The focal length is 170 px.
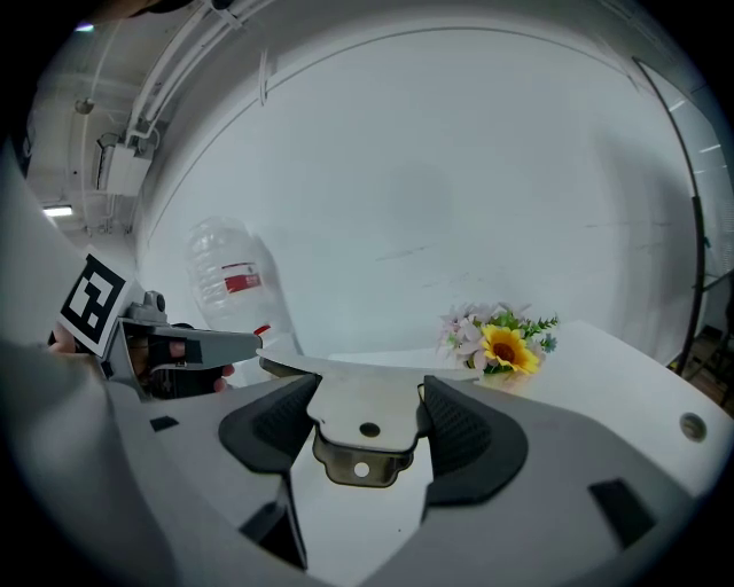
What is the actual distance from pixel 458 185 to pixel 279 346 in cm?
87.7

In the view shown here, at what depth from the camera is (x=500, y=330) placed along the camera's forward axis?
222mm

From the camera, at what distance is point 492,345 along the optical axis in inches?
8.23

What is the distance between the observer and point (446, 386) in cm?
7.3

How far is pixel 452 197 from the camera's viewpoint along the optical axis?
1.549 feet

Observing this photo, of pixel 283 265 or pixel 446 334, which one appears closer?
pixel 446 334

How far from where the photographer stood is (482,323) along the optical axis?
0.27 m

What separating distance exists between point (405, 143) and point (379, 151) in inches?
3.71

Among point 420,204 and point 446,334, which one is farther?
point 420,204

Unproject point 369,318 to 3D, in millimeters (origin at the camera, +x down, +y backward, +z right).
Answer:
(93, -615, 3)

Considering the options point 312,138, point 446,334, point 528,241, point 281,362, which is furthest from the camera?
point 312,138

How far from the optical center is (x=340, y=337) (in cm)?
66.5

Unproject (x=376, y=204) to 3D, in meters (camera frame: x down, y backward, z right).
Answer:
(-0.292, -0.541, 0.025)

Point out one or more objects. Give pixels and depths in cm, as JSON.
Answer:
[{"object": "flat metal bracket", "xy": [365, 419], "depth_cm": 7.1}]

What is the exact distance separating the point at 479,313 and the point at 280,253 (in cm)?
72.8

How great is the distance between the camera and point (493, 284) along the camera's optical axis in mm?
481

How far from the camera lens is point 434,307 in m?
0.55

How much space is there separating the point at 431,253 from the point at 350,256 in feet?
0.90
